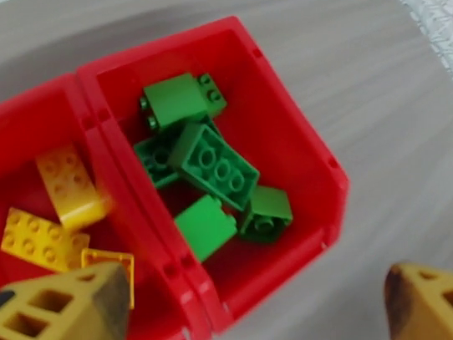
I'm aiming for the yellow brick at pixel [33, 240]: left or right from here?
Left!

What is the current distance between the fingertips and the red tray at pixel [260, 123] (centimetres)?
About 18.0 centimetres from the red tray at pixel [260, 123].

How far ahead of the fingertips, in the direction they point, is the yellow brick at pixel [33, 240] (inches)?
2.8 inches more.

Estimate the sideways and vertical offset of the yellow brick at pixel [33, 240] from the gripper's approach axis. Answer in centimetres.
In the gripper's frame, pointing the fingers straight at the yellow brick at pixel [33, 240] calls for a shift of 14.7 centimetres to the left and 7.4 centimetres down.

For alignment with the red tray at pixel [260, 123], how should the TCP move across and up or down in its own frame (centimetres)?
In the end effector's frame, pointing the fingers straight at the red tray at pixel [260, 123] calls for a shift of 0.7 centimetres to the right and 4.1 centimetres down.

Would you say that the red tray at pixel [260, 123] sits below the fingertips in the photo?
No.

